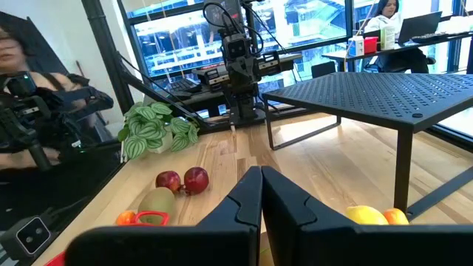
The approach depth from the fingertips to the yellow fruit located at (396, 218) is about 12.7cm.
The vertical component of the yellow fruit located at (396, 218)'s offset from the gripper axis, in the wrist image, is 13.2cm down.
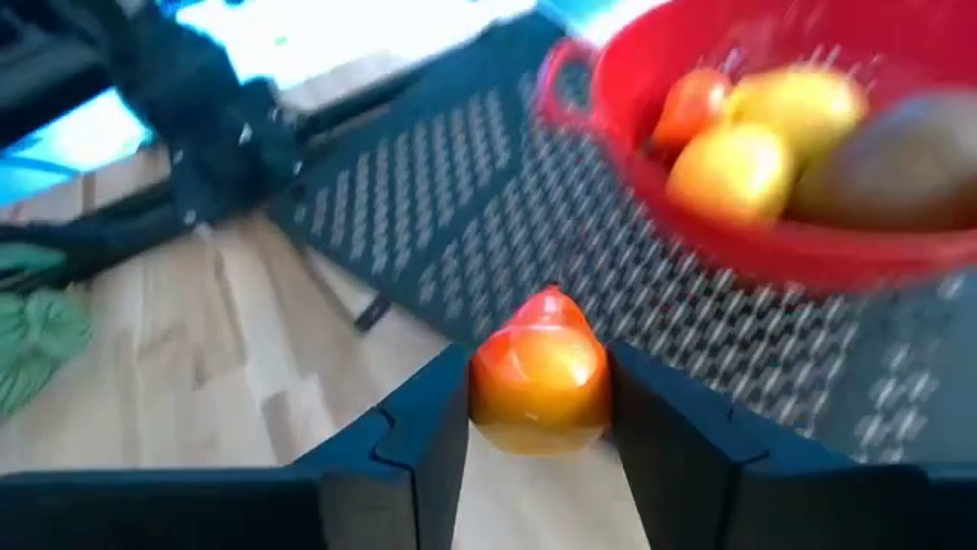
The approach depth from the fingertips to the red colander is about 11.8cm.
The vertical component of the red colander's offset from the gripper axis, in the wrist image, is 7.3cm up.
